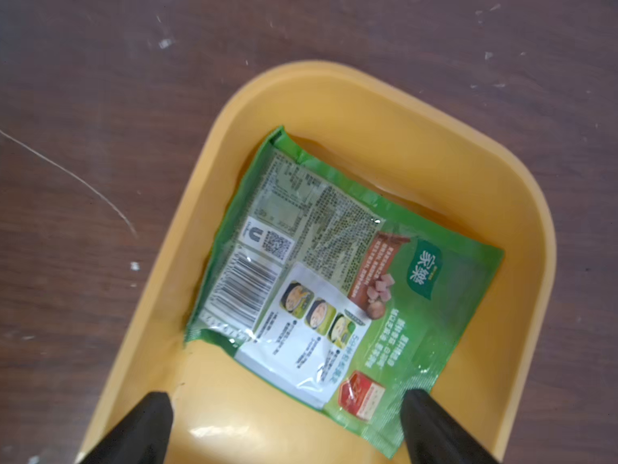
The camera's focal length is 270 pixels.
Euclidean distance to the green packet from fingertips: 8.7 centimeters.
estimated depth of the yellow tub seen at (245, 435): 17.3 centimeters.
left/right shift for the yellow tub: Left: 2.0 centimeters.
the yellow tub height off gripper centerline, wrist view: Down: 9.3 centimeters.
